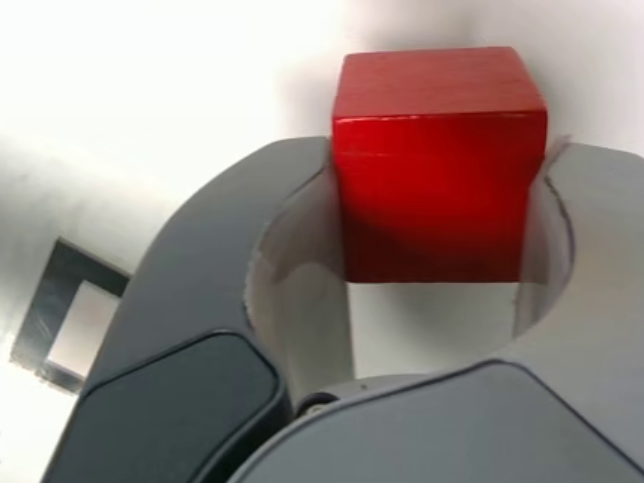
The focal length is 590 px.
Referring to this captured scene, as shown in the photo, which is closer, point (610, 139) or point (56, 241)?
point (610, 139)

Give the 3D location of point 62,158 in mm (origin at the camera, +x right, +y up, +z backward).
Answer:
(-106, 34, -240)

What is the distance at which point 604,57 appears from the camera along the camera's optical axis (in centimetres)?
18.3

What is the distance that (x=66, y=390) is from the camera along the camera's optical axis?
1.100ft

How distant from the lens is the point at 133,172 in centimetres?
23.9

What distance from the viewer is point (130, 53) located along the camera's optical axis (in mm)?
208

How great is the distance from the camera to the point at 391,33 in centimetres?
18.9

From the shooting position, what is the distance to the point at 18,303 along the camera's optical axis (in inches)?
11.72

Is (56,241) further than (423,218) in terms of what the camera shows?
Yes

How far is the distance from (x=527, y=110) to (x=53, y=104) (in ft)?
0.62

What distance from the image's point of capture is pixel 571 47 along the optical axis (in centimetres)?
18.2

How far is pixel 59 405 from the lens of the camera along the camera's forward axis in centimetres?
34.5

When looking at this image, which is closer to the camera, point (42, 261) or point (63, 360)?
point (42, 261)

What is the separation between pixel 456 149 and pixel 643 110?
12.2 cm

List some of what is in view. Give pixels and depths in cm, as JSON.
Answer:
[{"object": "red cube", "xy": [434, 160], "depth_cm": 10.8}]

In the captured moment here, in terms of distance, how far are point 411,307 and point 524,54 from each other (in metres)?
0.12

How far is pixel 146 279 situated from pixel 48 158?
18.1 cm

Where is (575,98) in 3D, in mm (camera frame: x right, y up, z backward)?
(86, 48, -192)
